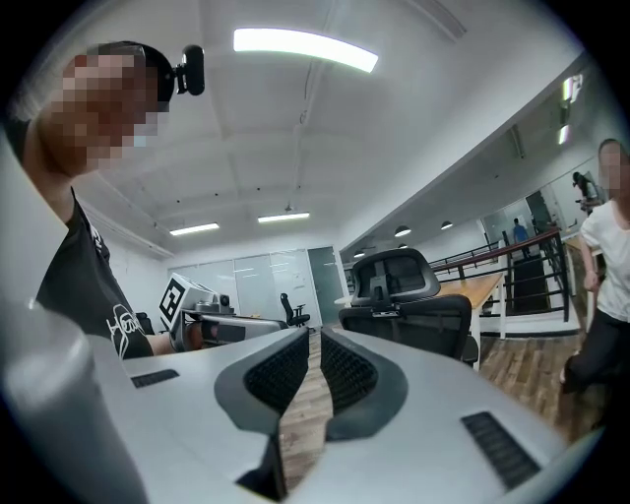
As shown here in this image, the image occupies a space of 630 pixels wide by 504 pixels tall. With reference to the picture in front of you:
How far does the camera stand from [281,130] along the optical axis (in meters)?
2.071

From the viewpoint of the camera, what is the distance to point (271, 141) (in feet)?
7.345

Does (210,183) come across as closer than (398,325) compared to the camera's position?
No

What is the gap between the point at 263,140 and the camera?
2176mm

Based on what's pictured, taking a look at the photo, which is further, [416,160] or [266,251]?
[266,251]

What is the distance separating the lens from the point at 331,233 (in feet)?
15.704

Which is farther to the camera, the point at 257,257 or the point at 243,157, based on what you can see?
the point at 257,257

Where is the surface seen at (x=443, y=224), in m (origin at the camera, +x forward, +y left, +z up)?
(5.027, -5.427, 1.218)

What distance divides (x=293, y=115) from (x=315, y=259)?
11.658ft

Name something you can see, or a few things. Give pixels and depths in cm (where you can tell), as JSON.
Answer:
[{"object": "desk", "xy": [484, 286]}, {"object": "chair", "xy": [407, 308], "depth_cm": 40.2}]

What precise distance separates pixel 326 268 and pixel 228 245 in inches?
115.90

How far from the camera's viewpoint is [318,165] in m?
3.037

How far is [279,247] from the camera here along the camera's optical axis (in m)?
4.263

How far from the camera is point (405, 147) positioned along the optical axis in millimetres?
1911

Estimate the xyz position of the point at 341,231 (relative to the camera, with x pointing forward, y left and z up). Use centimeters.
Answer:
(462.6, -85.6, 69.9)

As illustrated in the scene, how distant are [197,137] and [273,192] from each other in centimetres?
210.9

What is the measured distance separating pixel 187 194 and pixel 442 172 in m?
4.849

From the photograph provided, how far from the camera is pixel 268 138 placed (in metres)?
2.161
